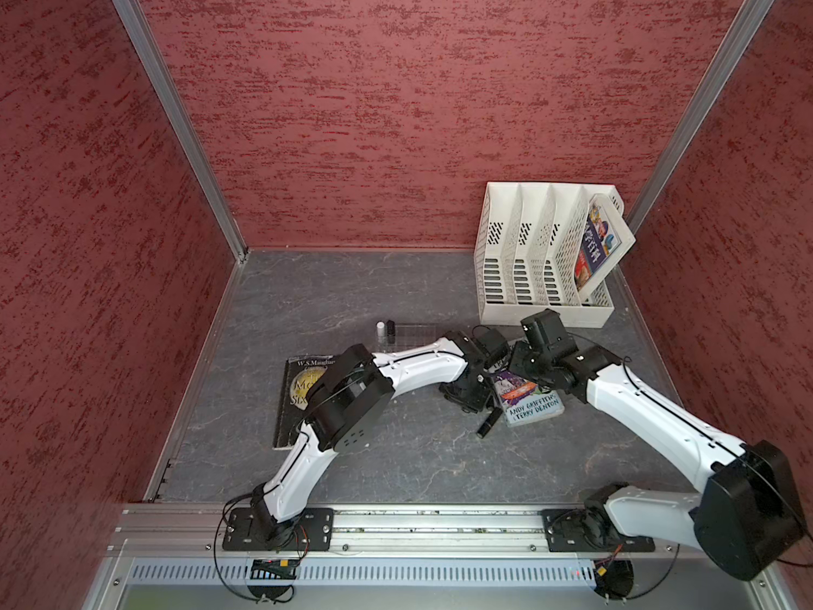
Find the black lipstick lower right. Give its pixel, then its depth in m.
(482, 430), 0.867 m
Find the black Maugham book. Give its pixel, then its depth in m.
(297, 372), 0.948 m
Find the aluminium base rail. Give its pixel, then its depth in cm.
(442, 534), 76.0 cm
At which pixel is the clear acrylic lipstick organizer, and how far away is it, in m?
(406, 338), 1.012 m
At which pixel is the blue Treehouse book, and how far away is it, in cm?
(523, 401), 90.1 cm
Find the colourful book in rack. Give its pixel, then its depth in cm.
(602, 238), 97.0 cm
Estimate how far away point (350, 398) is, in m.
0.560
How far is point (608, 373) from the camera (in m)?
0.570
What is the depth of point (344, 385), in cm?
57.8
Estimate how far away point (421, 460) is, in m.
0.842
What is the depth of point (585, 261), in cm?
104.2
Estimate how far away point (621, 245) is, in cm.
92.6
